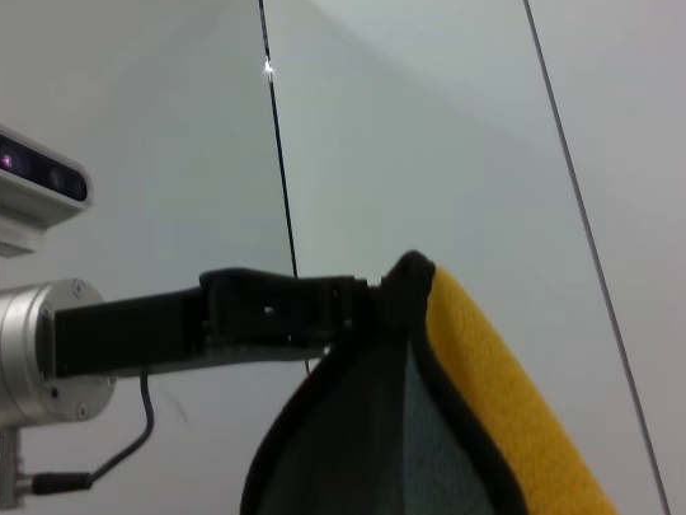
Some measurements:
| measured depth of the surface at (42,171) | 34.9 centimeters |
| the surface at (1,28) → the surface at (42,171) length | 49.5 centimeters |
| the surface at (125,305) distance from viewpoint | 27.9 centimeters |
